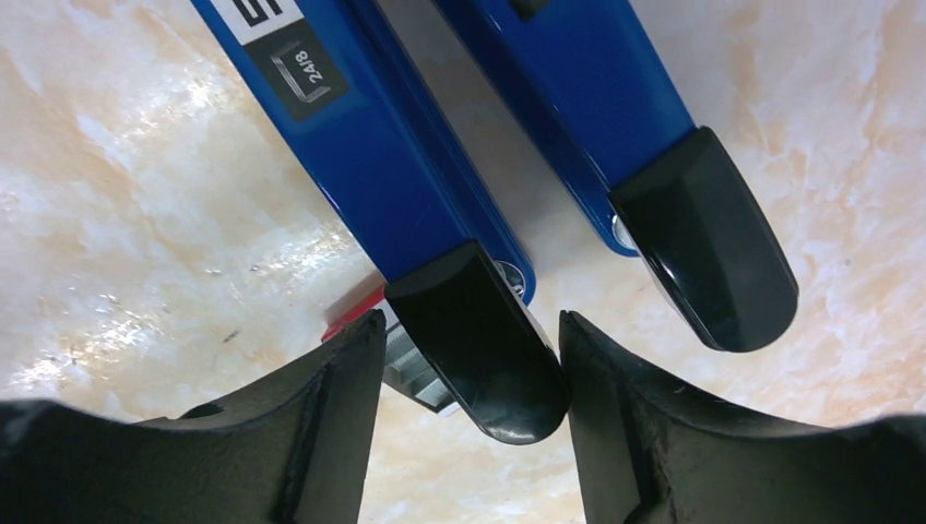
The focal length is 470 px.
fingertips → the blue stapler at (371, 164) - 2.5 in
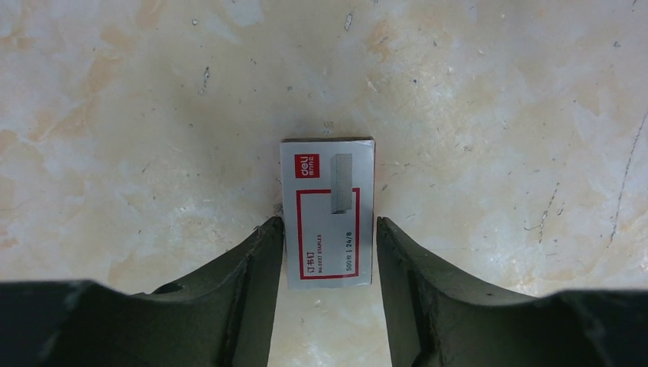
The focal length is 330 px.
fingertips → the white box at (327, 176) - 1.0 in
